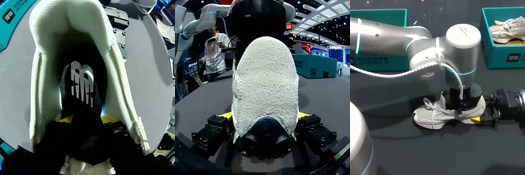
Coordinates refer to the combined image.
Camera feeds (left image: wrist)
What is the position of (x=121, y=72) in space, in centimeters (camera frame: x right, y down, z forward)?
(2.6, -1.2, 5.4)

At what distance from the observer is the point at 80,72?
105mm

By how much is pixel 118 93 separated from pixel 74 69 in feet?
0.23

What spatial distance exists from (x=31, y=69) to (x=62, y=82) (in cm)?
9.2

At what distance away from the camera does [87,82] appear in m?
0.10

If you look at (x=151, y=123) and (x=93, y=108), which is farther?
(x=151, y=123)

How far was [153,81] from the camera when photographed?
148 mm

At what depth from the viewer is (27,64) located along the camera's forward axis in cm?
12.9

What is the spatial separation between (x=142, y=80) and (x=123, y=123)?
13.2cm

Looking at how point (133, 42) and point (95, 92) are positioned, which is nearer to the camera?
point (95, 92)

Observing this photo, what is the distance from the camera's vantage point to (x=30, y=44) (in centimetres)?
12.8

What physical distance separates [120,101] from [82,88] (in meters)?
0.06

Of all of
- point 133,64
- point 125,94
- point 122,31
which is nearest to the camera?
point 125,94

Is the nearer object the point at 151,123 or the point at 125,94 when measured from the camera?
the point at 125,94

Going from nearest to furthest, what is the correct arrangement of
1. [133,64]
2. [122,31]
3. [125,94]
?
[125,94]
[122,31]
[133,64]

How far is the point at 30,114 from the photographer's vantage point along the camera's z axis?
13.0cm

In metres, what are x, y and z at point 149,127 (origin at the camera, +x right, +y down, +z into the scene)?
(0.185, 0.120, 0.149)

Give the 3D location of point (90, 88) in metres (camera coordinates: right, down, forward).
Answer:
(0.004, 0.001, 0.103)

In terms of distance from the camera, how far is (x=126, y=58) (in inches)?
3.33

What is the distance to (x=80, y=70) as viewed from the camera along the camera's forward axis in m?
0.10

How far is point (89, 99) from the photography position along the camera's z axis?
0.10 meters

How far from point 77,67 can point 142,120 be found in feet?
0.63

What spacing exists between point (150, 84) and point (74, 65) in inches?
7.29
